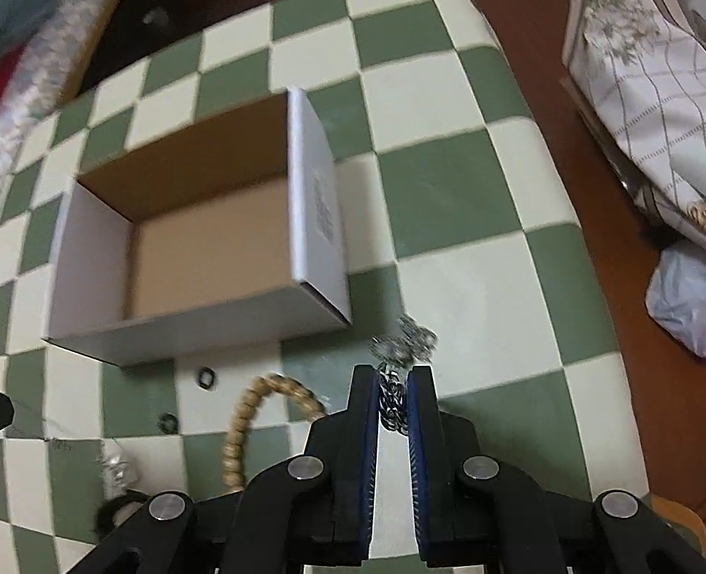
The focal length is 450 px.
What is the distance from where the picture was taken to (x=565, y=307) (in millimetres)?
221

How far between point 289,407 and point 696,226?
0.51m

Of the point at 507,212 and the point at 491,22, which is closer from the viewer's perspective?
the point at 507,212

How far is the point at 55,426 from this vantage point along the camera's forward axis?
29.1cm

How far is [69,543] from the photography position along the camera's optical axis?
254 millimetres

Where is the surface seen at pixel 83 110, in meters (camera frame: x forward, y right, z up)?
(0.428, -0.319, 0.198)

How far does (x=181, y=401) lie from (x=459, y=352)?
17.3cm

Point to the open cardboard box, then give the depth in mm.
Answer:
[205, 250], 297 mm

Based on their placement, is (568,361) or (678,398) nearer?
(568,361)

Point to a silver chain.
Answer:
(393, 402)

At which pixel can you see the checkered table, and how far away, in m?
(468,207), 0.256 m

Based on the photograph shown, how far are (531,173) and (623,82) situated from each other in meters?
0.40

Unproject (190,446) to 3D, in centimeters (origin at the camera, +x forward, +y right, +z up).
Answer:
(25.4, -10.1, -9.9)

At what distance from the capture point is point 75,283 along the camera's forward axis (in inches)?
10.23

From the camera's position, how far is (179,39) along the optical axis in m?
1.20

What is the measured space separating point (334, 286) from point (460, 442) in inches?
5.72

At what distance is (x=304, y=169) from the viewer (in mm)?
214

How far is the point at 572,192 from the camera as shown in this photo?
69.8 centimetres

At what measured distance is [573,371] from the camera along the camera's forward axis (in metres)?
0.21

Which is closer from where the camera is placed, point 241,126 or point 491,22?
point 241,126
